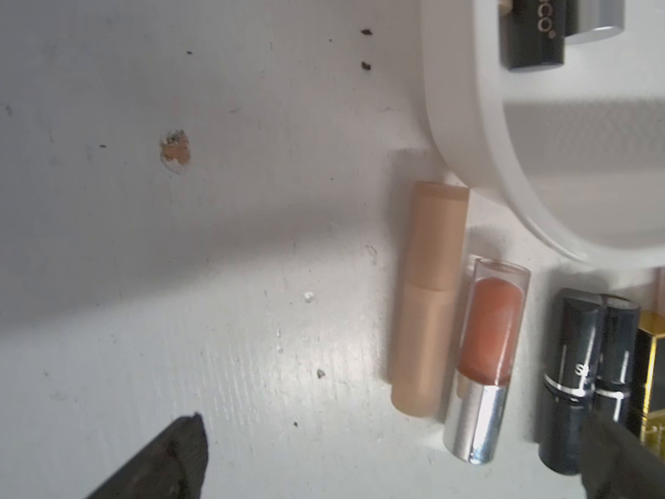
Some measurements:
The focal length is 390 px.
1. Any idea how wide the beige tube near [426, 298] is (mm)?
22 mm
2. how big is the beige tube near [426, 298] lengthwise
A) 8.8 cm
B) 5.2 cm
A)
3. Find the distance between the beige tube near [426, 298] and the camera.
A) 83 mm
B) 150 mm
B)
